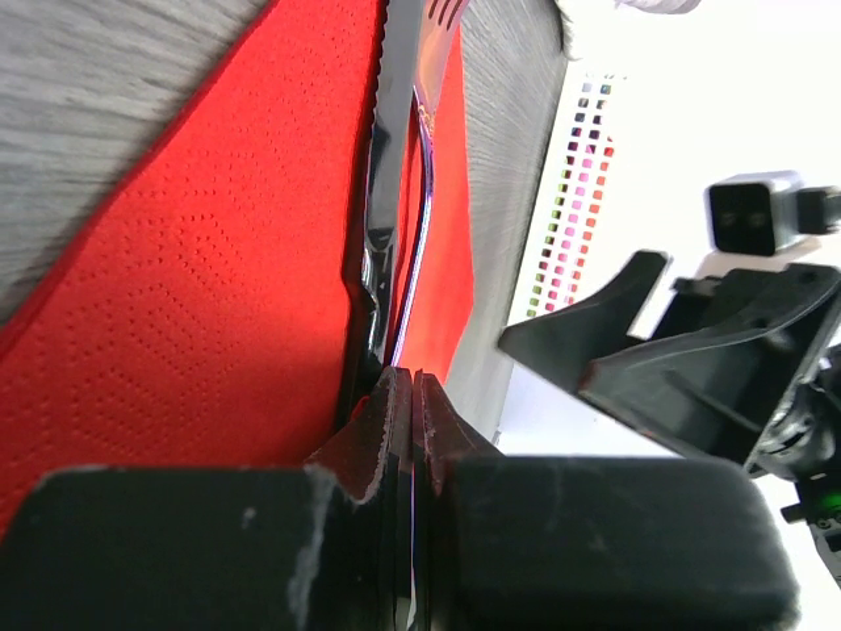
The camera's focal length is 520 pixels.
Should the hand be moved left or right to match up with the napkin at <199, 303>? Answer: left
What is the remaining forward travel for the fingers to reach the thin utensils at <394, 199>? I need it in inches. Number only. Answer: 0.7
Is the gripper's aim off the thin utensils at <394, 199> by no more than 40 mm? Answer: no
